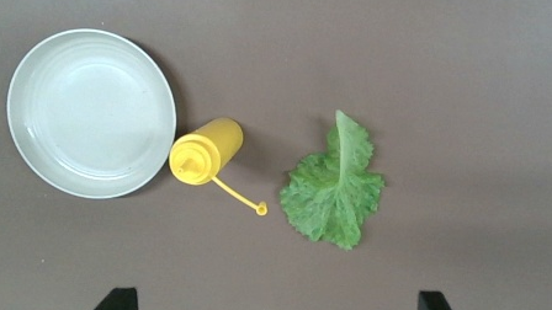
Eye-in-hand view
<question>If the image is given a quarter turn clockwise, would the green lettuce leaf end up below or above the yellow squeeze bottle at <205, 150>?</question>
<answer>below</answer>
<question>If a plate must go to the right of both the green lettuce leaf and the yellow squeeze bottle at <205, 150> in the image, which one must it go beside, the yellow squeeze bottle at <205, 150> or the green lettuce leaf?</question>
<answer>the green lettuce leaf</answer>
